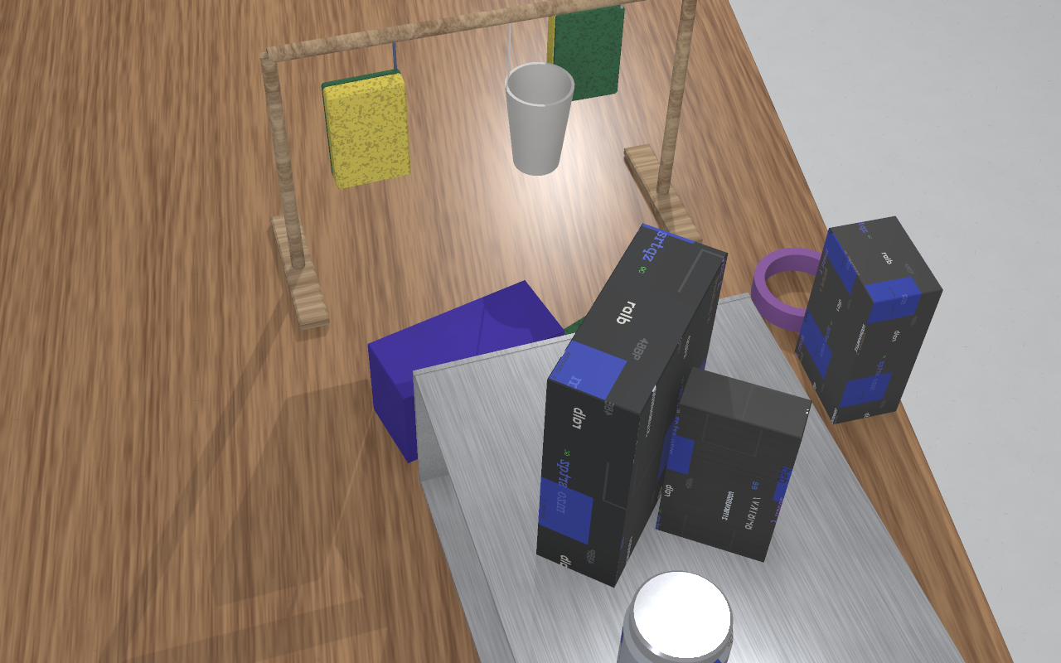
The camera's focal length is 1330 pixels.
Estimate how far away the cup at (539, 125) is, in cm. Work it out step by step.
Physical size ≈ 10.9 cm
Opposite edges: (539, 62), (539, 175)
Size in the image = 175 − 62 = 113 px
Depth = focal length × physical size / size in the image = 1330 × 10.9 / 113 = 128.3 cm
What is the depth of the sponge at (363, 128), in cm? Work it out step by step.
Physical size ≈ 7.5 cm
Opposite edges: (327, 133), (407, 124)
Size in the image = √((407 − 327)² + (133 − 124)²) = 81 px
Depth = focal length × physical size / size in the image = 1330 × 7.5 / 81 = 123.1 cm
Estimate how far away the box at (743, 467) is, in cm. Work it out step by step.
Physical size ≈ 8.4 cm
Opposite edges: (670, 445), (788, 481)
Size in the image = √((788 − 670)² + (481 − 445)²) = 123 px
Depth = focal length × physical size / size in the image = 1330 × 8.4 / 123 = 90.8 cm
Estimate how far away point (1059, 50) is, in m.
3.025
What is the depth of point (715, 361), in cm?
111.4
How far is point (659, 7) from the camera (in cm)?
170.6
